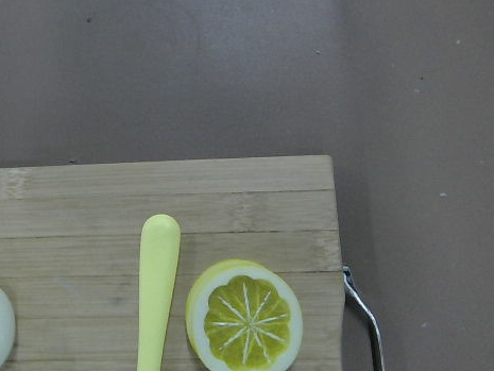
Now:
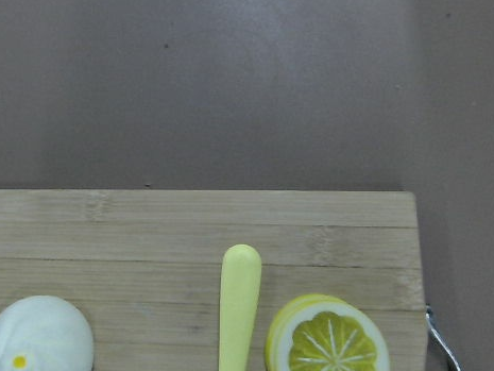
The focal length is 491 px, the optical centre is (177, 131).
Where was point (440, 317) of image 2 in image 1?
[361, 277]
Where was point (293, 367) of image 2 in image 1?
[209, 331]
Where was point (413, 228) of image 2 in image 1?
[330, 190]
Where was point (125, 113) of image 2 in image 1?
[49, 89]
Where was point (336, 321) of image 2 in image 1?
[251, 285]
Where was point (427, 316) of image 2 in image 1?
[344, 275]
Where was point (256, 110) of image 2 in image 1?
[179, 80]
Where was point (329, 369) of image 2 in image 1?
[245, 332]
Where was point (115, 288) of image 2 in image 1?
[37, 264]
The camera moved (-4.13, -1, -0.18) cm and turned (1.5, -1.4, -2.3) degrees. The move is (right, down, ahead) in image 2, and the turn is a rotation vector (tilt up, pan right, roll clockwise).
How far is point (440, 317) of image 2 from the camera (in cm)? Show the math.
Same point in image 1: (361, 277)
Lens distortion: small
Corrected for the turn = (361, 277) rotated by (-1.5, 1.4, 2.3) degrees = (370, 300)
Parallax in x = 370 − 440 = -70 px
Pixels from centre = 370 − 177 = 193 px
Depth = (focal length × move right − pixels from centre × move ahead) / parallax = (491 × (-4.13) − 193 × (-0.18)) / (-70) = (-2027.83 − (-34.74)) / (-70) = -1993.09 / (-70) = 28.5 cm
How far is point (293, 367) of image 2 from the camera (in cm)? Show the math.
Same point in image 1: (209, 331)
Lens distortion: small
Corrected for the turn = (209, 331) rotated by (-1.5, 1.4, 2.3) degrees = (213, 348)
Parallax in x = 213 − 293 = -80 px
Pixels from centre = 213 − 177 = 36 px
Depth = (focal length × move right − pixels from centre × move ahead) / parallax = (491 × (-4.13) − 36 × (-0.18)) / (-80) = (-2027.83 − (-6.48)) / (-80) = -2021.35 / (-80) = 25.3 cm
